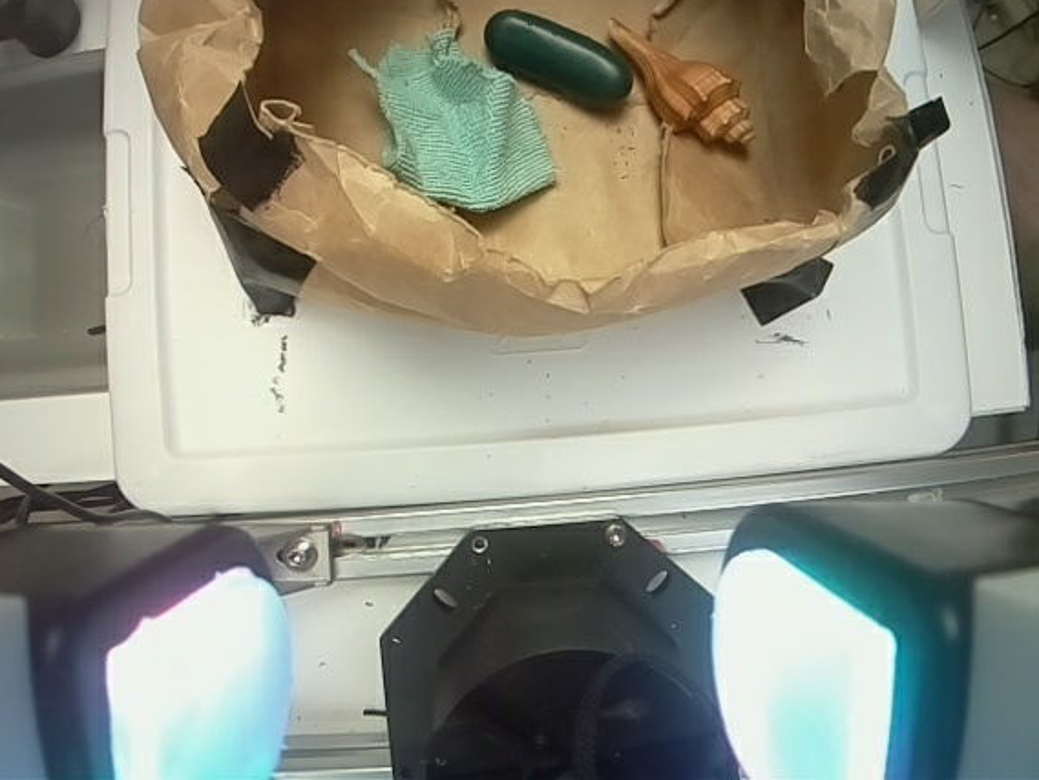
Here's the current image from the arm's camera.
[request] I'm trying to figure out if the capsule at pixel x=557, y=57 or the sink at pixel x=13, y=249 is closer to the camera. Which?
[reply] The capsule.
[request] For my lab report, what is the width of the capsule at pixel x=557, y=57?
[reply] 2.8 cm.
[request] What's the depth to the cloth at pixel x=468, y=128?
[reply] 26.5 cm.
